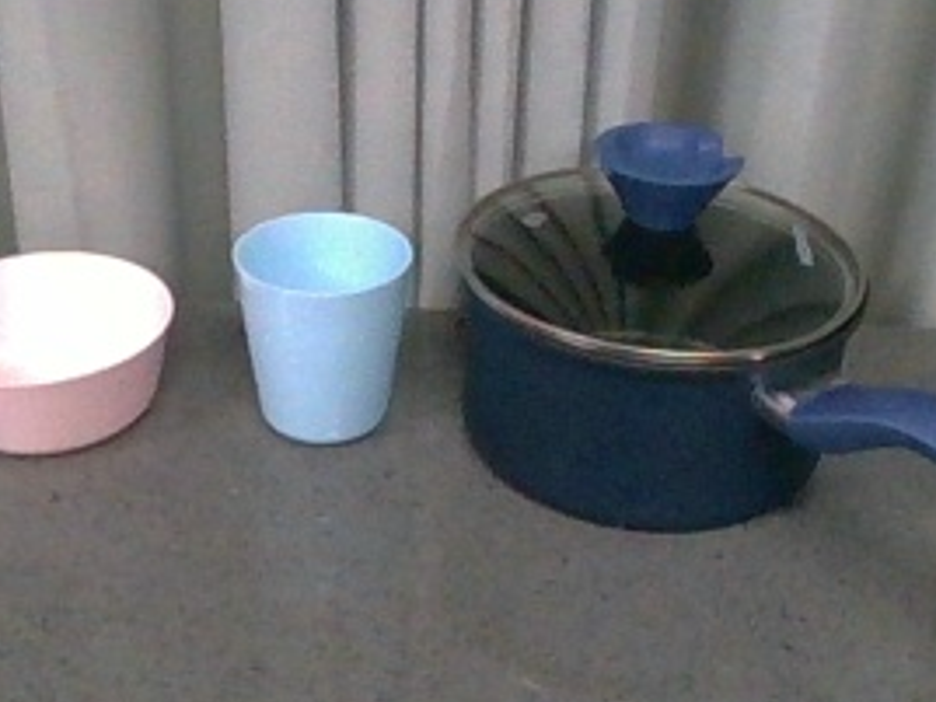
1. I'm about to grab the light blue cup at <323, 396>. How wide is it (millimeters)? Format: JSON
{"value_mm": 63}
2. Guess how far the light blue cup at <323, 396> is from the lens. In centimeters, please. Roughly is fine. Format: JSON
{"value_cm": 58}
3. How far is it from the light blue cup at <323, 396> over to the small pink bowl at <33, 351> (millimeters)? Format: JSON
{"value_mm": 156}
